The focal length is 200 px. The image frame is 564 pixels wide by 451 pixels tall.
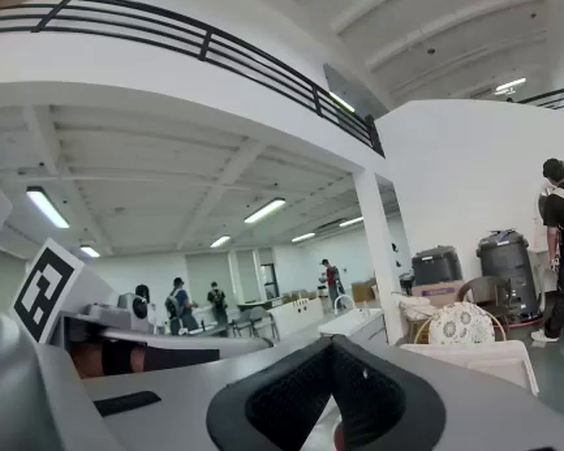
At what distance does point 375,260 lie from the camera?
2230 mm

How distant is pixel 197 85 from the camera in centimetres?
124.1

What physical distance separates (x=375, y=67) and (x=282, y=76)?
13.012 ft

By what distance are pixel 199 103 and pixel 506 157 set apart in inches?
136.12

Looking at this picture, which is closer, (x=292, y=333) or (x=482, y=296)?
(x=482, y=296)

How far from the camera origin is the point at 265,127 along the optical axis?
152.8 centimetres

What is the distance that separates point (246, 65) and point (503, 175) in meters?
3.376

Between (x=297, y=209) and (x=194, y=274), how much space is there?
129.15 inches

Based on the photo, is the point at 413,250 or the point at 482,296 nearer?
the point at 482,296

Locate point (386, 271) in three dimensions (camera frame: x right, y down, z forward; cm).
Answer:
(124.8, 56.0, 210.7)

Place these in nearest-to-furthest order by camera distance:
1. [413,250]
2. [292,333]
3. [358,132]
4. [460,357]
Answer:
1. [460,357]
2. [413,250]
3. [358,132]
4. [292,333]

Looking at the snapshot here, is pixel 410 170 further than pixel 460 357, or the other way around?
pixel 410 170

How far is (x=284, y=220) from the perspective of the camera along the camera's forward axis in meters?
4.787

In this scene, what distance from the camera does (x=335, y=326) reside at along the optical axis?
6.038ft

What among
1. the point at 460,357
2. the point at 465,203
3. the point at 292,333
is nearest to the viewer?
the point at 460,357

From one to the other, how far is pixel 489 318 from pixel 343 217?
429.0 centimetres

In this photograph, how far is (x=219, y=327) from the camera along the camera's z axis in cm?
320.7

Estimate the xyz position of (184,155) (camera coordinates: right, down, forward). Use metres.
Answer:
(-1.085, -0.757, 2.101)

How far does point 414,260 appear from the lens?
201.0 centimetres

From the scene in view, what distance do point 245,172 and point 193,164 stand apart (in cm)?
65.5

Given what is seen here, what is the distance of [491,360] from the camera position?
360 millimetres

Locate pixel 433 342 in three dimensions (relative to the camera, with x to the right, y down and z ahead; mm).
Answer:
(879, 710, 834)

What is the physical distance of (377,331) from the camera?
179.3 cm
